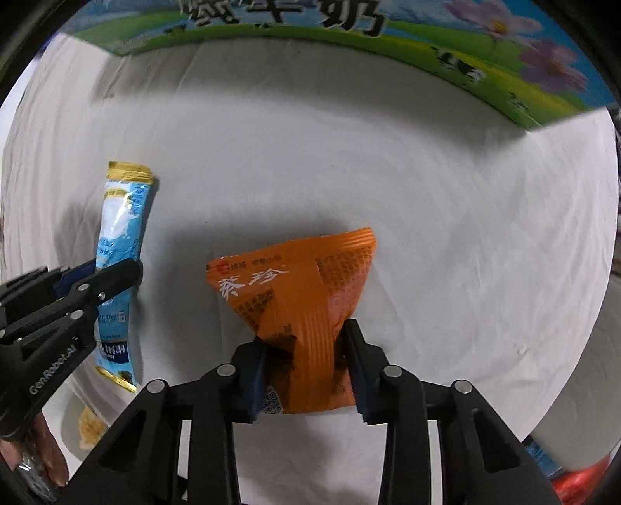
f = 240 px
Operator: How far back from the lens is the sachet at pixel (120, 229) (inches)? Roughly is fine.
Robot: Roughly 4 in
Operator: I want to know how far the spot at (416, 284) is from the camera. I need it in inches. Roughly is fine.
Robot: Roughly 4 in
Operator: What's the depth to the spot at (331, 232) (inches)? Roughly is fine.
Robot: Roughly 4 in
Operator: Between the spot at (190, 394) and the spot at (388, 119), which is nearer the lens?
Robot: The spot at (190, 394)
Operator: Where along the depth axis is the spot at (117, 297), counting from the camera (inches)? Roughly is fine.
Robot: Roughly 4 in
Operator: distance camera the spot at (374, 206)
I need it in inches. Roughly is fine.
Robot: Roughly 4 in
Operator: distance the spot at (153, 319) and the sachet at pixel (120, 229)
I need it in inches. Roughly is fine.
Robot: Roughly 2 in
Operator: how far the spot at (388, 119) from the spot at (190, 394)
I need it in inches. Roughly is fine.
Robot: Roughly 6 in
